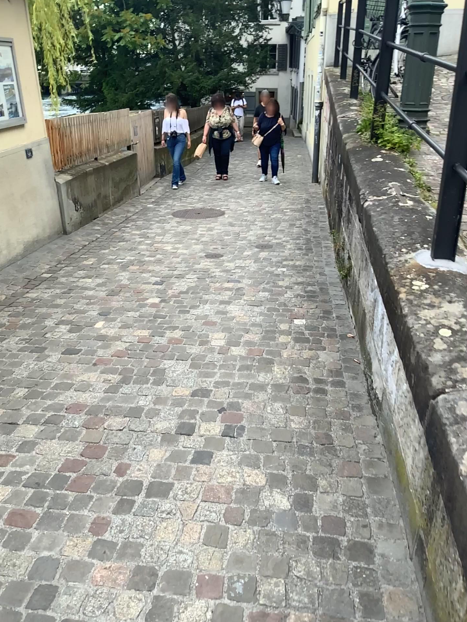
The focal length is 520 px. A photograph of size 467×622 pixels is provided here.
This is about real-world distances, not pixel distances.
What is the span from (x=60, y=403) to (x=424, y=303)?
180 cm

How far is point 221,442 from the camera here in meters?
2.29

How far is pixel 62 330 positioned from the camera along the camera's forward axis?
3441 mm

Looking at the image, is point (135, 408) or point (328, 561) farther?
point (135, 408)

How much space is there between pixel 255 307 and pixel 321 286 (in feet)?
2.29

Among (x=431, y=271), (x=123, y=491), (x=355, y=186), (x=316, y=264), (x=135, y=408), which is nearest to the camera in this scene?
(x=431, y=271)

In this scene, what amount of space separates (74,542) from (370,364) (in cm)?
177

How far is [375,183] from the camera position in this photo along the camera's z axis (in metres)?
2.84

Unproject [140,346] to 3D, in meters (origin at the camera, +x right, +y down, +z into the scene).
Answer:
(-0.57, 0.22, 3.19)

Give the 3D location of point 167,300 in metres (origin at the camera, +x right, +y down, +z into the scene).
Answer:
(-0.50, -0.08, 3.92)

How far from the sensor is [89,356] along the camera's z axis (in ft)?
10.1

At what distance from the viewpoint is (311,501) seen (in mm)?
1954

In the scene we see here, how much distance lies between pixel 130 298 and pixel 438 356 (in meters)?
2.87

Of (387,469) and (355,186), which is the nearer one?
(387,469)

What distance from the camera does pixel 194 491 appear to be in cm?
201

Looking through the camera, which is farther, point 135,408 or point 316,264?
point 316,264

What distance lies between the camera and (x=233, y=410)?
8.30ft

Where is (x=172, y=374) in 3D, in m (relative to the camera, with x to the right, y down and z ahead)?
(-0.34, 0.35, 2.88)

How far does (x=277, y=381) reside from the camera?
9.14 ft

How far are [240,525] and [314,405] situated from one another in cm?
85

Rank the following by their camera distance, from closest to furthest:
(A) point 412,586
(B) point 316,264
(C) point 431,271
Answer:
(A) point 412,586, (C) point 431,271, (B) point 316,264

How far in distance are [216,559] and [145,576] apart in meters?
0.23

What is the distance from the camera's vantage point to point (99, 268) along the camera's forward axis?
472cm
